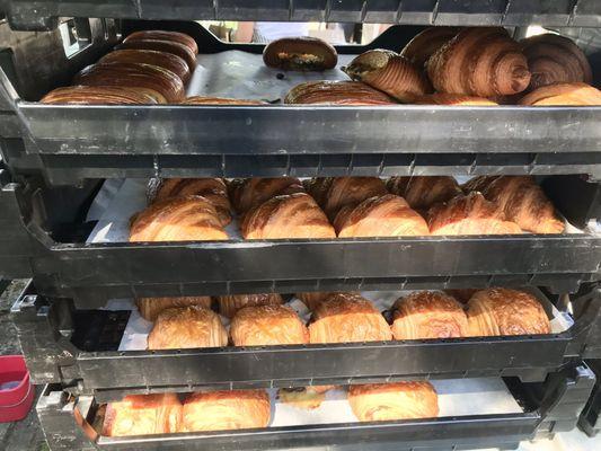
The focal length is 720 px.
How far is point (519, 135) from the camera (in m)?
0.771
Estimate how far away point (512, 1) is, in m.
0.724
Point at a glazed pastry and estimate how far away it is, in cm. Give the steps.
Pixel: (97, 96)
Endpoints: (44, 96), (156, 96)
Apparent size = 156 - 44 = 112 px
Real size: about 13.0 cm
Depth = focal length * real size / apparent size = 720 * 13.0 / 112 = 83.6 cm
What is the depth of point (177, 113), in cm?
72.6
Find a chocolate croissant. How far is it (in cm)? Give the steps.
Pixel: (337, 94)
Endpoints: (288, 93), (394, 99)
Apparent size = sqrt((394 - 288)^2 + (99 - 93)^2) = 106 px
Real size: about 14.0 cm
Depth = focal length * real size / apparent size = 720 * 14.0 / 106 = 95.1 cm
